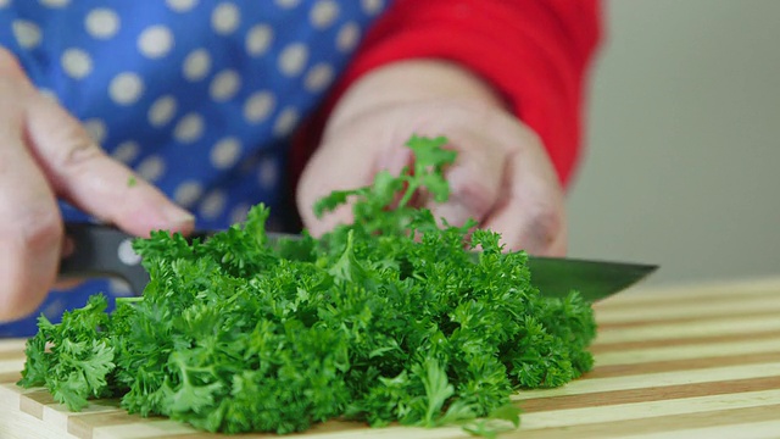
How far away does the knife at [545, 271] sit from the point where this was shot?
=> 63.5 centimetres
